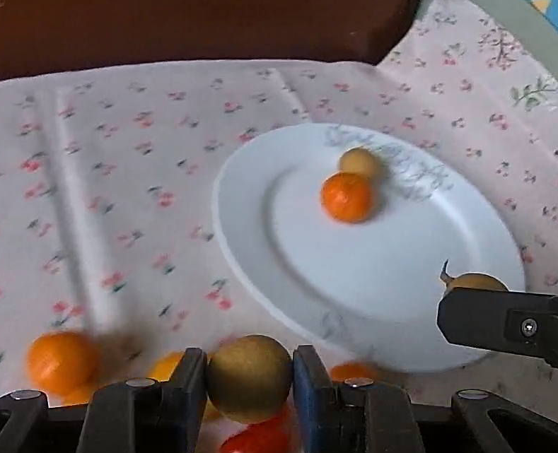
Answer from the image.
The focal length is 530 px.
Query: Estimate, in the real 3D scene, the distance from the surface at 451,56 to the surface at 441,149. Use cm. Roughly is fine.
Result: 9 centimetres.
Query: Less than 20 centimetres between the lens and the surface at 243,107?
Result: No.
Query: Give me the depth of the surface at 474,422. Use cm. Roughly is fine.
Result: 8 centimetres.
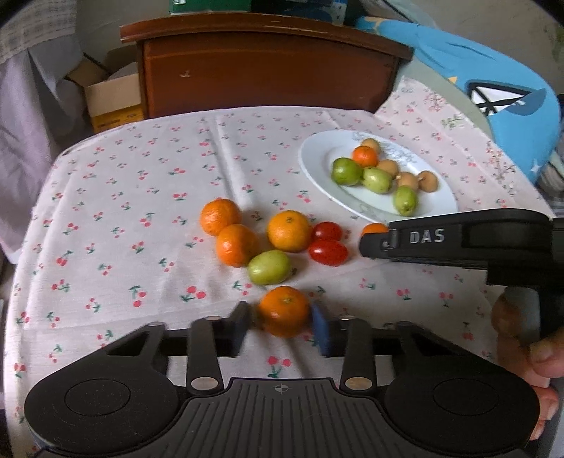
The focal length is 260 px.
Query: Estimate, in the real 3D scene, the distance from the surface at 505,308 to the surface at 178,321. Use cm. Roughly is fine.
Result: 20 centimetres.
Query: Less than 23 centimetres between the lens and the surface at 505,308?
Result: Yes.
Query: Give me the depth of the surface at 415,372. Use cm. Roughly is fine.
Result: 6 centimetres.
